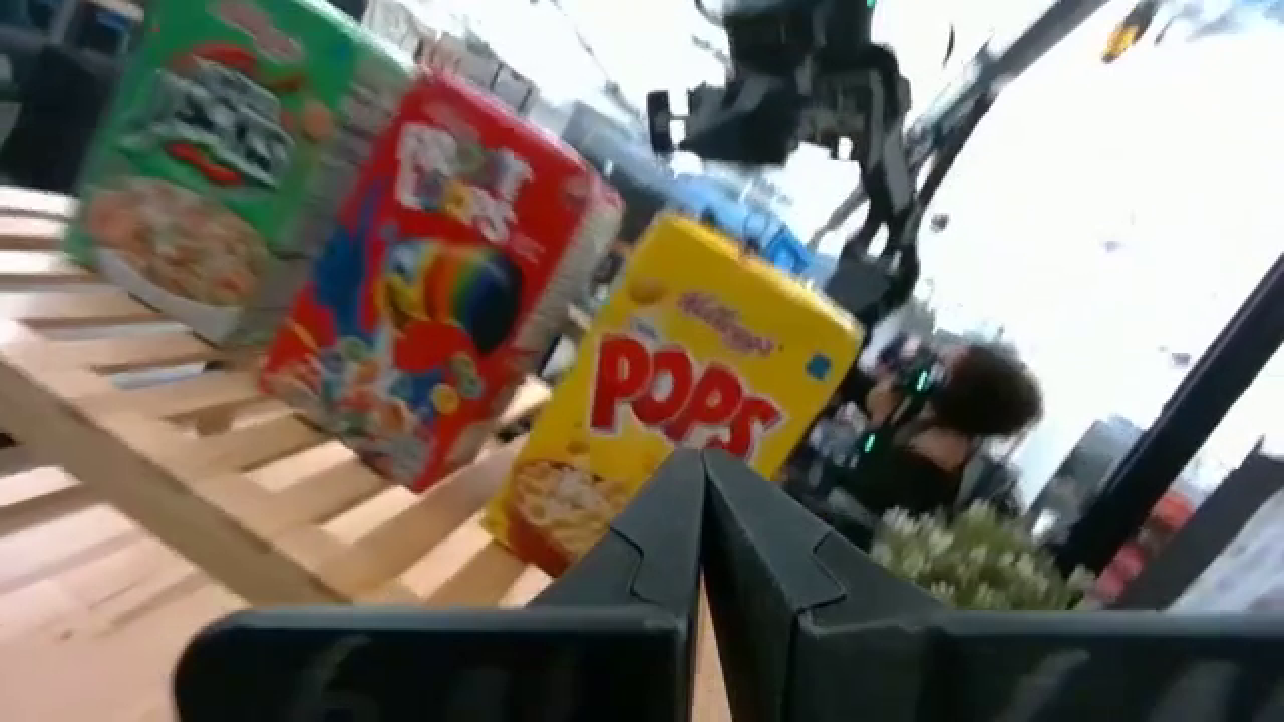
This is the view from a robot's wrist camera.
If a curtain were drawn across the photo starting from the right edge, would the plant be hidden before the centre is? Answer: Yes
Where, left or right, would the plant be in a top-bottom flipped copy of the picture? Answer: Right
